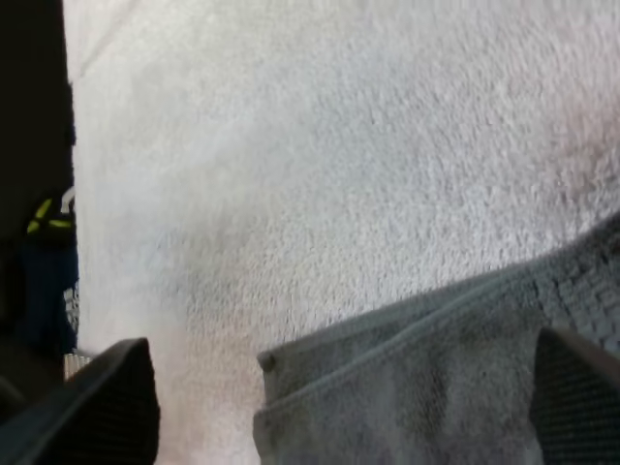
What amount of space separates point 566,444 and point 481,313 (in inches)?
5.79

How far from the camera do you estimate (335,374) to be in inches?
12.20

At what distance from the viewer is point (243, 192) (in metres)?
0.38

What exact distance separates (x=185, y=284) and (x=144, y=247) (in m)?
0.08

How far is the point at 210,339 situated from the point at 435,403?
0.21m

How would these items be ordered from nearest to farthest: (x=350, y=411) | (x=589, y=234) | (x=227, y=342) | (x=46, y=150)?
(x=589, y=234), (x=350, y=411), (x=227, y=342), (x=46, y=150)

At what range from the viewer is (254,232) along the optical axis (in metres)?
0.37

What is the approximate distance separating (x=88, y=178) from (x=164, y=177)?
7.18 inches

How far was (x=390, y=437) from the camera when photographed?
0.915 feet

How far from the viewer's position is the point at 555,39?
0.21 meters

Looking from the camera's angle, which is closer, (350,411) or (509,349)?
(509,349)

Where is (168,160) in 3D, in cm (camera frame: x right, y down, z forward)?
(-11.8, -6.4, 46.8)

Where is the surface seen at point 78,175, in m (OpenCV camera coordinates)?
(-0.259, -0.070, 0.645)

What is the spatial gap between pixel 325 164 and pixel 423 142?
70mm

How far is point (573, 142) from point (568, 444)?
137 mm

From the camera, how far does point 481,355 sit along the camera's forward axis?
23.8 cm

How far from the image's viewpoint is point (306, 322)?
33.0 centimetres

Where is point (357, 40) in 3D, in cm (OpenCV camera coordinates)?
(2.0, -9.7, 28.7)

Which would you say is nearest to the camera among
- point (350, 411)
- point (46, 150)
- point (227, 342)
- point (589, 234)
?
point (589, 234)

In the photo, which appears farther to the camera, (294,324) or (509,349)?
(294,324)

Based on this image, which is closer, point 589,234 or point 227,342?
point 589,234

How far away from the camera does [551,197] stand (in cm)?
21.1

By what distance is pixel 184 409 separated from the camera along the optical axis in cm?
45.5
